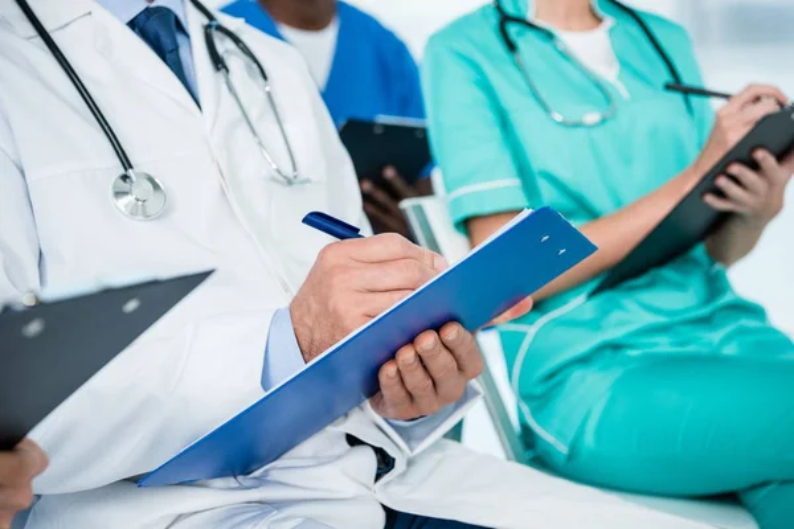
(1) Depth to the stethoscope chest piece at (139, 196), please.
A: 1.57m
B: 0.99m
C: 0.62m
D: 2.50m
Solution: B
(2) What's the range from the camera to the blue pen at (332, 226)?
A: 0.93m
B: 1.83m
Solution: A
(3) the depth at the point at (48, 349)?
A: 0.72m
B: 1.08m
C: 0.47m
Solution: A
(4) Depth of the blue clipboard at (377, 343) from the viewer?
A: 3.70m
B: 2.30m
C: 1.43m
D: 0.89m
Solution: D
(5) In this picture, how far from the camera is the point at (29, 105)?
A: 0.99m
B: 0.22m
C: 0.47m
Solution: A
